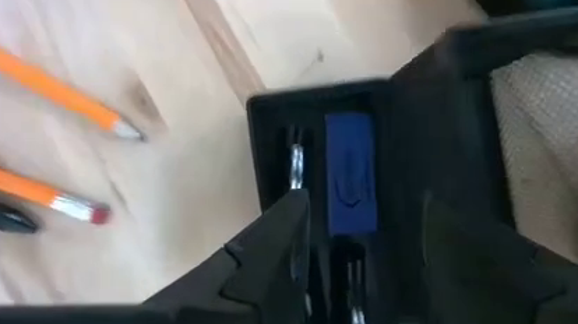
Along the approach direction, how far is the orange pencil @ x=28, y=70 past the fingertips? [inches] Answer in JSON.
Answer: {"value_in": 3.4}
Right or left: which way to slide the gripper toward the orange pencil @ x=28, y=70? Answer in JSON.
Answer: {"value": "left"}
